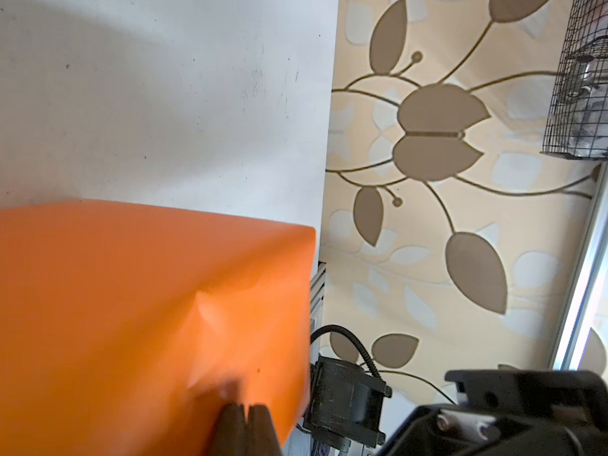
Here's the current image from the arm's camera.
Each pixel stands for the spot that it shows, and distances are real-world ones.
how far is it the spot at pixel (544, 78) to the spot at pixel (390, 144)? 221 millimetres.
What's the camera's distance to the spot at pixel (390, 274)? 701 millimetres.
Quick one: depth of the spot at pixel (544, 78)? 561 millimetres.
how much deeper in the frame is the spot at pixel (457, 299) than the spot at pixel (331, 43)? 114 millimetres.
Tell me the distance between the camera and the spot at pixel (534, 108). 573 millimetres.
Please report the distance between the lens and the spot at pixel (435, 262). 669 millimetres.
